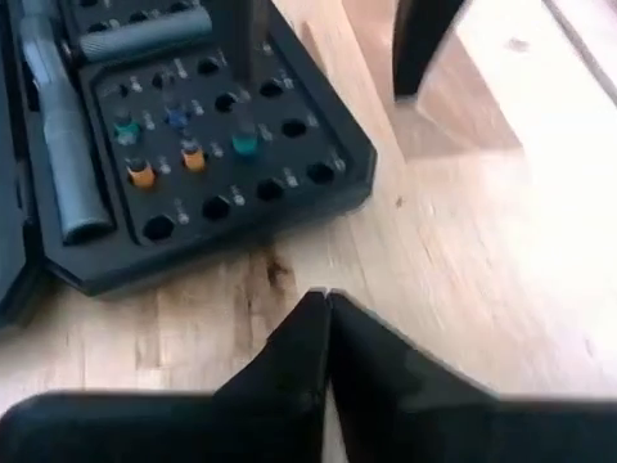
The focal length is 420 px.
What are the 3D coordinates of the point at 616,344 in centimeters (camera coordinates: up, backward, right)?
(-3.1, -12.1, 8.5)

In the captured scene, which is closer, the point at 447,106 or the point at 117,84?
the point at 117,84

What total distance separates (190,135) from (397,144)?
72 millimetres

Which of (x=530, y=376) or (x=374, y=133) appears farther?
(x=374, y=133)

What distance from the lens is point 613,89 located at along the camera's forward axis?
6.95 inches

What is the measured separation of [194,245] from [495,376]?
86 mm

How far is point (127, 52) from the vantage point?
0.13 metres

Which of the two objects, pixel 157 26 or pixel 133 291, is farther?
pixel 157 26

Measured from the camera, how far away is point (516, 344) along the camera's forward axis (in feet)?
0.38

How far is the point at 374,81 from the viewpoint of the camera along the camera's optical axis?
0.17 meters

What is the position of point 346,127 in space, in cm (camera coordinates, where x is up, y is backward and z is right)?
(3.0, -12.2, 1.1)

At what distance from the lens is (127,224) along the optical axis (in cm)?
10.5

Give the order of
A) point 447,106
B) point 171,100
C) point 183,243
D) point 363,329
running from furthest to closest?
point 447,106 → point 171,100 → point 183,243 → point 363,329

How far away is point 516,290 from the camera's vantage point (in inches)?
4.91

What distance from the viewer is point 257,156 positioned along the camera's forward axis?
11.8 cm

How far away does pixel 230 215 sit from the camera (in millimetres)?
108

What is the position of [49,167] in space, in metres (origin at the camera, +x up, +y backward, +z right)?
(0.018, -0.110, -0.072)

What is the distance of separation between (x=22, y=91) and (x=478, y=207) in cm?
15.2

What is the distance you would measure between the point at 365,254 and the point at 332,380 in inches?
1.78

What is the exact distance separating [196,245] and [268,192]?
0.03 m

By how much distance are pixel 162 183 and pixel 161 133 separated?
0.02 metres

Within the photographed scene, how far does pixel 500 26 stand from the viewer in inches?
7.59

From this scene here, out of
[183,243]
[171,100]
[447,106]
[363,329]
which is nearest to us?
[363,329]
